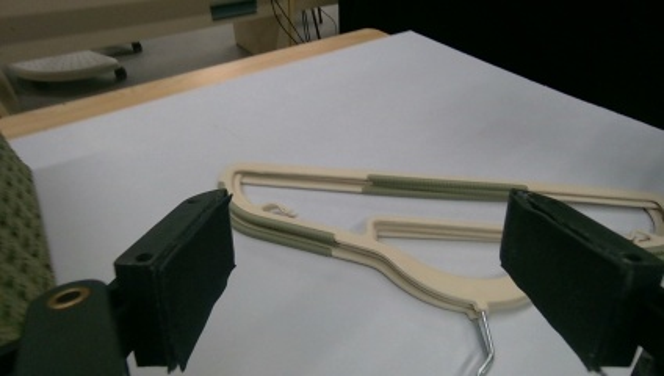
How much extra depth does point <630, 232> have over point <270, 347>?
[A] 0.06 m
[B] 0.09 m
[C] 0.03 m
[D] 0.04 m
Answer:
B
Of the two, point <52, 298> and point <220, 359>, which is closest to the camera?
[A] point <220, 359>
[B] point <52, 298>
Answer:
B
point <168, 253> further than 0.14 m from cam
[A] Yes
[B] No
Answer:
B
